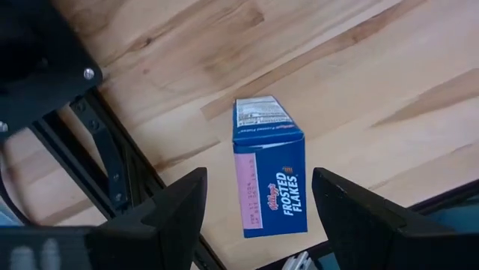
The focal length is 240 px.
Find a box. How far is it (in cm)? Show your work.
Location: (268, 136)
Opposite edges: (236, 169), (304, 162)
Size in the image = sqrt((304 - 236)^2 + (169 - 162)^2) = 68 px
Real size: about 4.1 cm
Depth = focal length * real size / size in the image = 240 * 4.1 / 68 = 14.5 cm
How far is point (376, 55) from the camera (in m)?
0.24
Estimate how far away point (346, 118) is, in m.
0.27
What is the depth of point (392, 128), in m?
0.27
